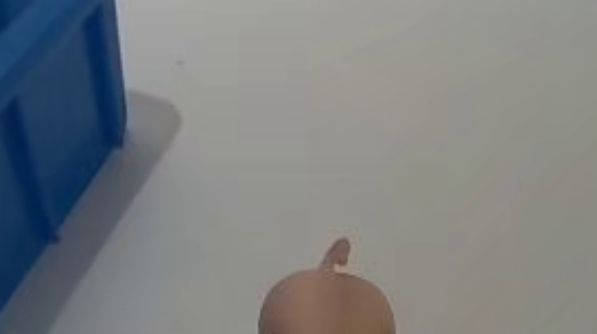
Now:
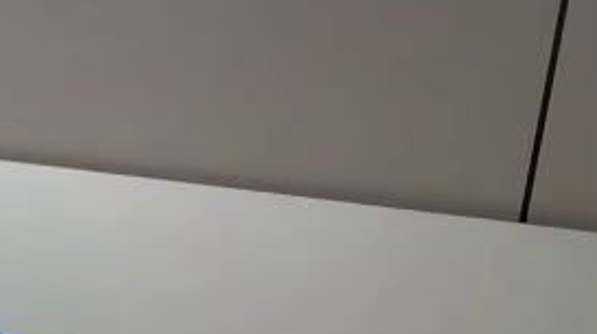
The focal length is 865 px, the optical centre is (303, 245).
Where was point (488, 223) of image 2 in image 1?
out of view
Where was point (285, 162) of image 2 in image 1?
out of view
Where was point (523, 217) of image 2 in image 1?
out of view
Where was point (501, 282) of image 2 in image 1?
out of view
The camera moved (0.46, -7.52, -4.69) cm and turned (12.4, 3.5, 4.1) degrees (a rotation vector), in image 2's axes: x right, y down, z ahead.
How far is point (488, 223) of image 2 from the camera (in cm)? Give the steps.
In image 1: out of view, so can't triangulate
Depth by eye ~ 52.0 cm
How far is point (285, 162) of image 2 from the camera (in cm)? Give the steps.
In image 1: out of view, so can't triangulate
Depth by eye ~ 54.3 cm
